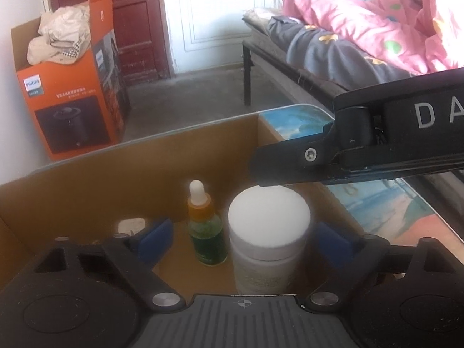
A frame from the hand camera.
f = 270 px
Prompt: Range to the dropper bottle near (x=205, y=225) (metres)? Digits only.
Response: 0.210

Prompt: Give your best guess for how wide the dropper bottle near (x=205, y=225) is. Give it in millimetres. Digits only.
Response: 27

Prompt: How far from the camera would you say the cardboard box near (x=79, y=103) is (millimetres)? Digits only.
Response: 995

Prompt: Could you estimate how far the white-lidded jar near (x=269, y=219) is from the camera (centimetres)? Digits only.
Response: 15.6

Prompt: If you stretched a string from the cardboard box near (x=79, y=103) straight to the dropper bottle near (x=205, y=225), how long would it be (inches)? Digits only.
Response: 42.9

